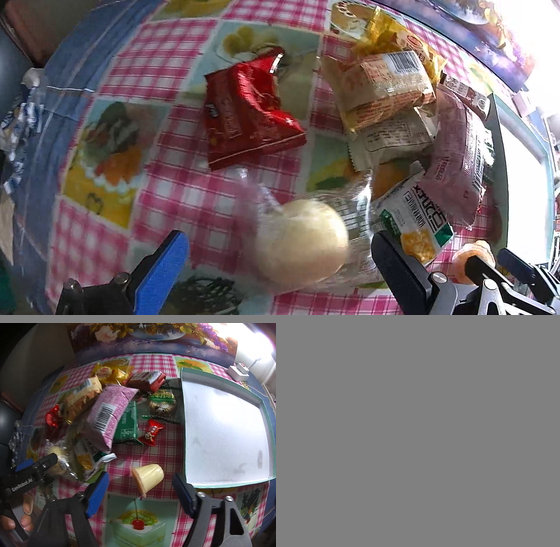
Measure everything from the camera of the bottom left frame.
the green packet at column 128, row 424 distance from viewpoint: 0.154 metres
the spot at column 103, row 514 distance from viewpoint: 0.144 metres
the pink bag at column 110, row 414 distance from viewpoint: 0.128 metres
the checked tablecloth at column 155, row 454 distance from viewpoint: 0.162 metres
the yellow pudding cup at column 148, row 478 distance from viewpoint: 0.120 metres
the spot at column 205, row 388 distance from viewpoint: 0.180 metres
